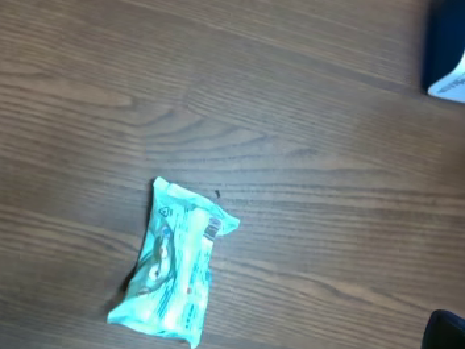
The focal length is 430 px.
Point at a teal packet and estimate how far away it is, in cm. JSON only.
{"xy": [160, 311], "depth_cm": 34.8}
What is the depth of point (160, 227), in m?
0.365
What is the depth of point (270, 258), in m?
0.402
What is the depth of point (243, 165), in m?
0.405
